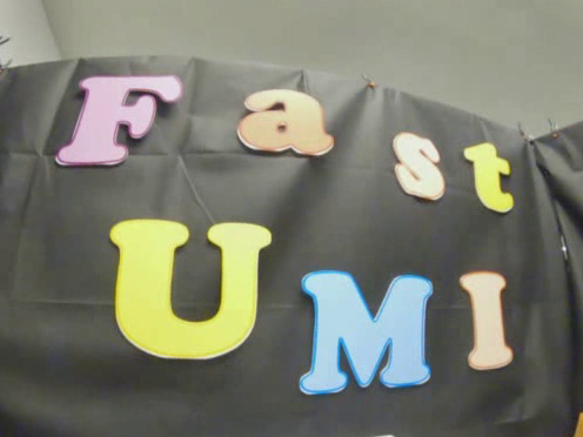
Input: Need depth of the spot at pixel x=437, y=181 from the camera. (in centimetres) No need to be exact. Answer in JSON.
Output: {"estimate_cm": 108}
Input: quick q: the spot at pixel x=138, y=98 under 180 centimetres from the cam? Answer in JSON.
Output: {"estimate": true}
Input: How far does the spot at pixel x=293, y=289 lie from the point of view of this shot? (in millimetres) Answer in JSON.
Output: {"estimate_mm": 835}
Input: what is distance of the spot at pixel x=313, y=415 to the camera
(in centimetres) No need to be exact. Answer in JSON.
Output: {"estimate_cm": 72}
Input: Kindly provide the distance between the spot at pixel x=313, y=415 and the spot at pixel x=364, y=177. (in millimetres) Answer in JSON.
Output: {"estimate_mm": 695}
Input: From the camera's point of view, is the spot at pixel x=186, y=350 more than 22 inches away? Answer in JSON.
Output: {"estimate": true}
